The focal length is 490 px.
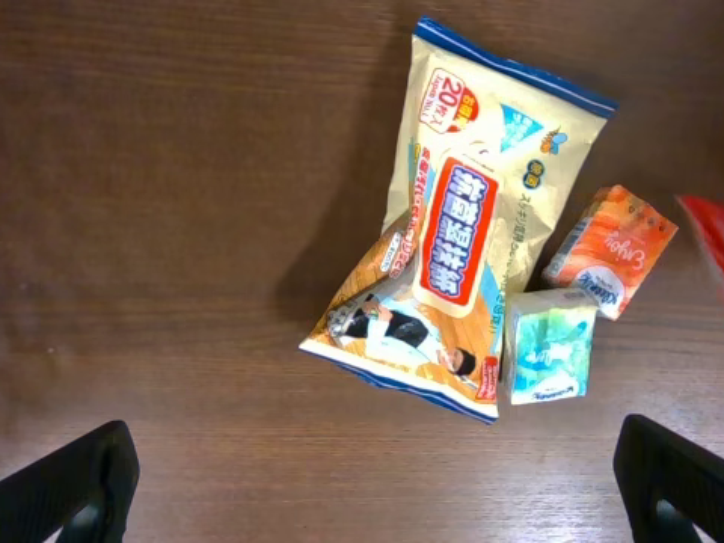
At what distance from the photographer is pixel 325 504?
347 millimetres

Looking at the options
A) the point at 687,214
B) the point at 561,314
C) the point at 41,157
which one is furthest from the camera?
the point at 687,214

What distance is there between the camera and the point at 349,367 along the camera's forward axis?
1.007 ft

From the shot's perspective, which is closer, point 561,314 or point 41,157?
point 561,314

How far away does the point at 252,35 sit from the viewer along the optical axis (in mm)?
317

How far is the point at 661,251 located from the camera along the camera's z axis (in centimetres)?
31.3

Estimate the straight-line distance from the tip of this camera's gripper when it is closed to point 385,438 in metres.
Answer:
0.26

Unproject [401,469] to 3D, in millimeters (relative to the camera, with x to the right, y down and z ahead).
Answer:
(29, 141, 347)

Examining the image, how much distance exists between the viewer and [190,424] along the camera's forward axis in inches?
13.27

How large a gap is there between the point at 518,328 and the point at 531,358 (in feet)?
0.08

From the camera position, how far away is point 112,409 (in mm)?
334

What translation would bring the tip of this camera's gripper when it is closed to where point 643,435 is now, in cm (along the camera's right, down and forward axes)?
(4.7, -0.5, -1.0)

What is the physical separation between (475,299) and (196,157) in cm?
20.1

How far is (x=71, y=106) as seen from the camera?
31.6 centimetres

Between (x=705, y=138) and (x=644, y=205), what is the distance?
3.24 inches

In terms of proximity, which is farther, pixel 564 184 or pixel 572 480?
pixel 572 480

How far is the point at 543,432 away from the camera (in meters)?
0.35

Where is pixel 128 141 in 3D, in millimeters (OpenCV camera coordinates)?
(-149, -84, 319)

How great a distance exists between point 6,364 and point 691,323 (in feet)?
1.56

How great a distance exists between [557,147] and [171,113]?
250 millimetres

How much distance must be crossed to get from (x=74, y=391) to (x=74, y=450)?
0.29 metres

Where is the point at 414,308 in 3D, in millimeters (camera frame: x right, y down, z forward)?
(30, 21, 281)

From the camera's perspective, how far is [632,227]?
310mm

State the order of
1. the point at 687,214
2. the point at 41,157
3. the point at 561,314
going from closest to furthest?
the point at 561,314
the point at 41,157
the point at 687,214

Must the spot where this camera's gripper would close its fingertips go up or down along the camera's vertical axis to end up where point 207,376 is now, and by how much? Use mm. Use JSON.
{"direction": "down", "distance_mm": 37}

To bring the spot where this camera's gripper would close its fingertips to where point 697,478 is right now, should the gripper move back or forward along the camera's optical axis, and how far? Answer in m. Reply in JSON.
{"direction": "back", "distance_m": 0.025}

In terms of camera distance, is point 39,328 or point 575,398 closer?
point 39,328
